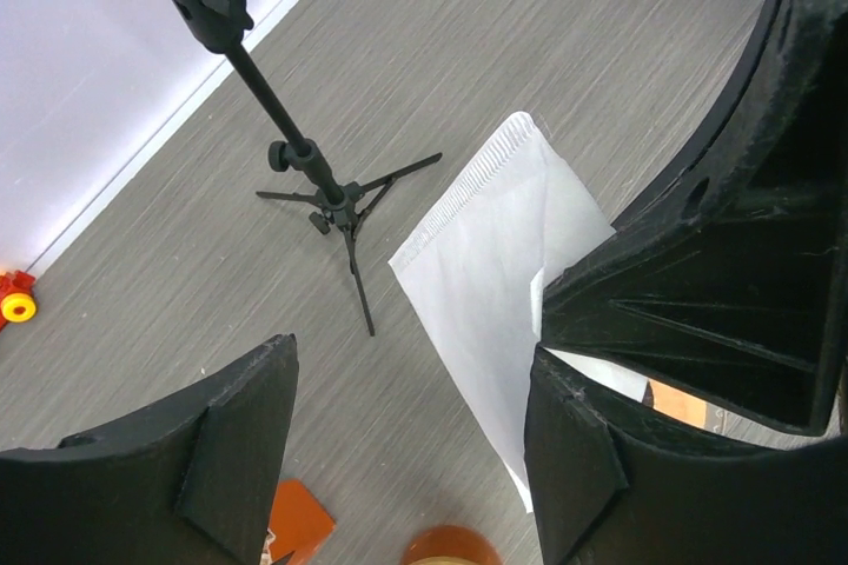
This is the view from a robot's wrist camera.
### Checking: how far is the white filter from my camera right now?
Approximately 13.7 centimeters

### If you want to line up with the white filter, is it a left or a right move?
Right

